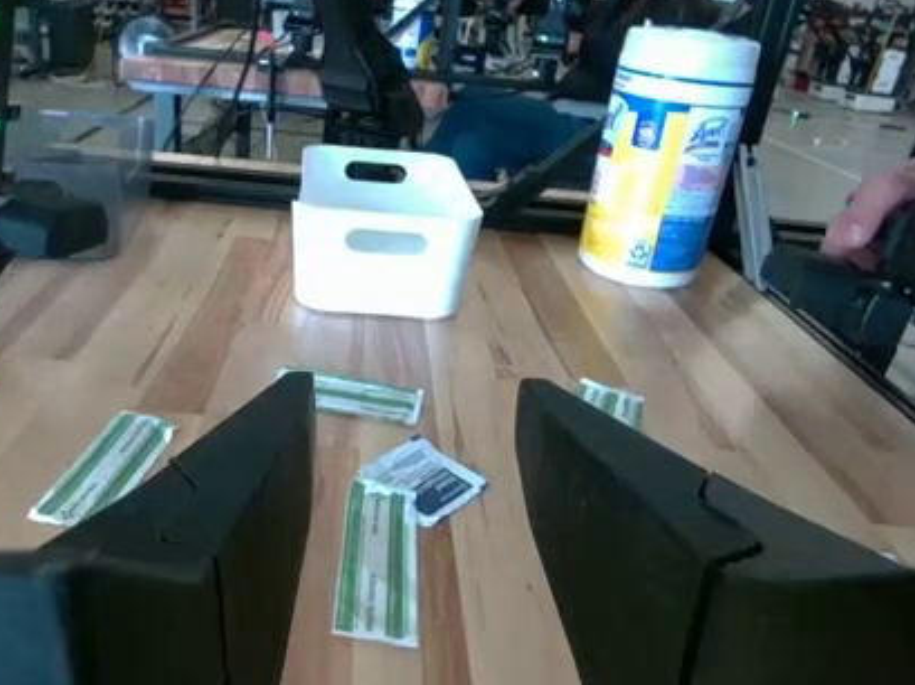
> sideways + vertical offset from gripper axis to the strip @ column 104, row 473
140 mm left / 152 mm down
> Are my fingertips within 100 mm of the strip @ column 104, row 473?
no
